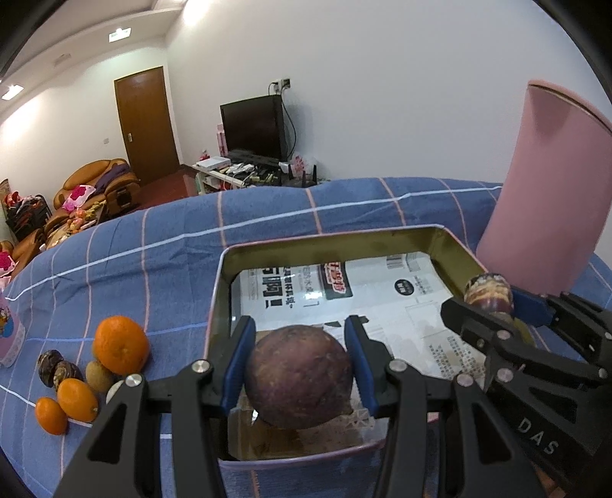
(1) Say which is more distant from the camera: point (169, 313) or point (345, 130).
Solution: Point (345, 130), I'd say.
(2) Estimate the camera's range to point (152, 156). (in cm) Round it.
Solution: Close to 315 cm.
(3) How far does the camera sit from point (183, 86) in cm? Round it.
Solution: Point (183, 86) sits about 232 cm away.
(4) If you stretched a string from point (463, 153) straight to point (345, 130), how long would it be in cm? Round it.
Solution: Around 62 cm, point to point.
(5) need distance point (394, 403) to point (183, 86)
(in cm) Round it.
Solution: It comes to 379 cm.
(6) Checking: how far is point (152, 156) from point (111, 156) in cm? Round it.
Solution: 78 cm
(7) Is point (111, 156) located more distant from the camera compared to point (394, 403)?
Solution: Yes
